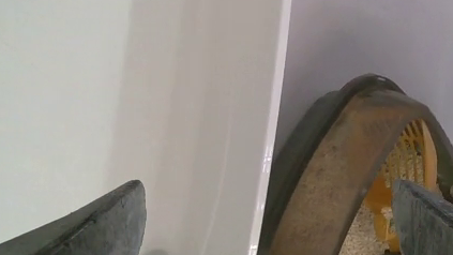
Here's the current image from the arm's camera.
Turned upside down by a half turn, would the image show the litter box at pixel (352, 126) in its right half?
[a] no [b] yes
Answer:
[a] no
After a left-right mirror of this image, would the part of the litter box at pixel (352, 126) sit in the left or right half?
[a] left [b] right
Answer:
[a] left
